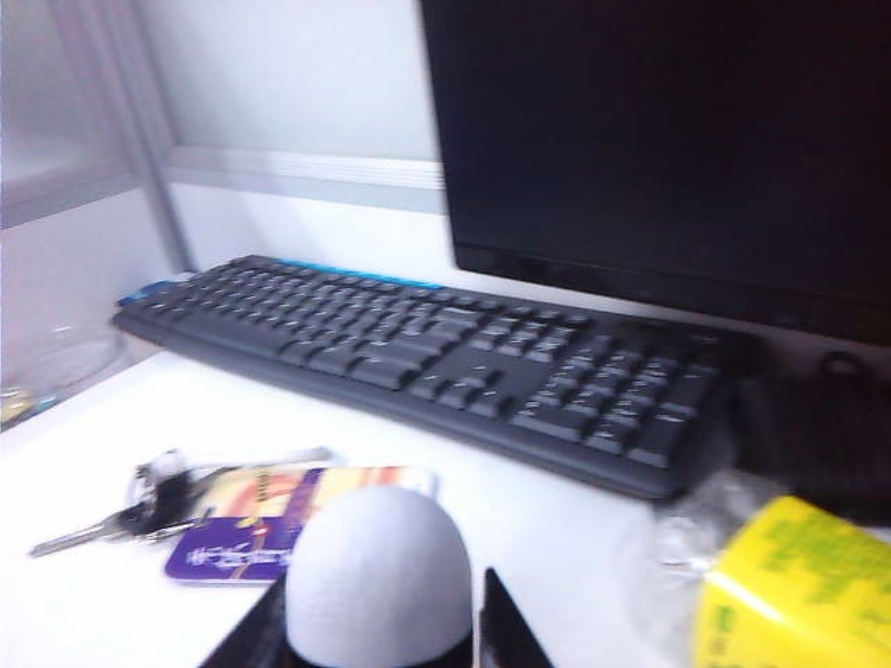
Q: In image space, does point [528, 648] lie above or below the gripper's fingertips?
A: Below.
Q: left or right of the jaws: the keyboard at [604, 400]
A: Right.
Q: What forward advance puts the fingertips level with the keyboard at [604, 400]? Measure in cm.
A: About 19 cm.
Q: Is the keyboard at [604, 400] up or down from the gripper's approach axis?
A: Down.
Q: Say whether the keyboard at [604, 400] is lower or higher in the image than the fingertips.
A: Higher.
